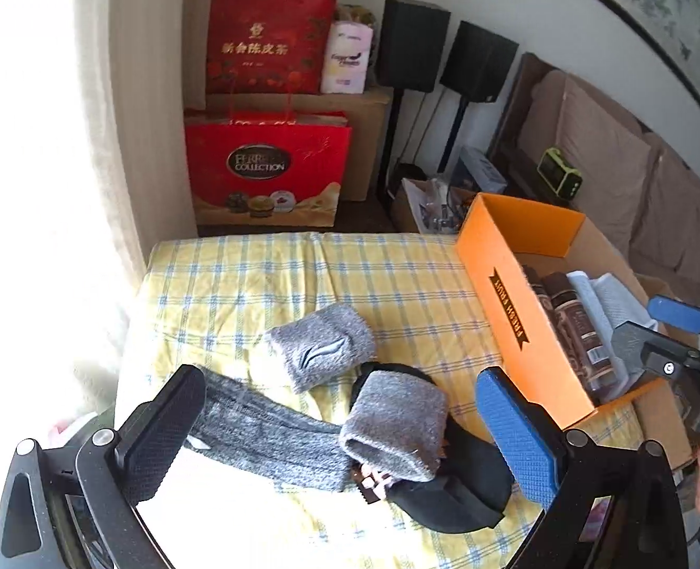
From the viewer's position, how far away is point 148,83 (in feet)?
0.93

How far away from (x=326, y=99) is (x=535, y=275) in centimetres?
48.9

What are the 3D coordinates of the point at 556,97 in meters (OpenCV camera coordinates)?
(0.657, -0.577, 0.743)

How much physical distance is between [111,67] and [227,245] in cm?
24.5

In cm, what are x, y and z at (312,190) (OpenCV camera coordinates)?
(-7.4, -18.4, 61.5)

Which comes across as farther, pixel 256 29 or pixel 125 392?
pixel 256 29

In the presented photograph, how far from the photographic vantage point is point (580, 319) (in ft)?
0.99

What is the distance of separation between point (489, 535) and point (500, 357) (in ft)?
0.63

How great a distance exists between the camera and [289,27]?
43.1cm

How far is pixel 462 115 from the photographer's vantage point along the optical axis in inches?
33.71

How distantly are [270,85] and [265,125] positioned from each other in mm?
101

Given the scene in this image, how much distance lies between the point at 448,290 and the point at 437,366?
10.9 centimetres

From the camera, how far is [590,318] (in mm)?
327

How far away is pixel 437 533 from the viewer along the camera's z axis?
7.80 inches

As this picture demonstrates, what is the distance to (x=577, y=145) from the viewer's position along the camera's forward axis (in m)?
0.74

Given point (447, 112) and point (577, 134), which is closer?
point (577, 134)

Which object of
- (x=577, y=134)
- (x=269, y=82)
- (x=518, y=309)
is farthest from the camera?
(x=577, y=134)

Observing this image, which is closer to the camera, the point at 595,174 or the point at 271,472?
the point at 271,472

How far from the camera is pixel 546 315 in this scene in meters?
0.25

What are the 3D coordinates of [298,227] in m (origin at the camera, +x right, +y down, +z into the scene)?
(-0.109, -0.121, 0.675)

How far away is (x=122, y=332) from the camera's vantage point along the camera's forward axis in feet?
1.26

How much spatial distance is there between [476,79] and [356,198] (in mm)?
478

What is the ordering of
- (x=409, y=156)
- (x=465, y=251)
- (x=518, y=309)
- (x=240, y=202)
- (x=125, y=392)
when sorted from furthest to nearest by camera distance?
(x=409, y=156), (x=240, y=202), (x=465, y=251), (x=518, y=309), (x=125, y=392)
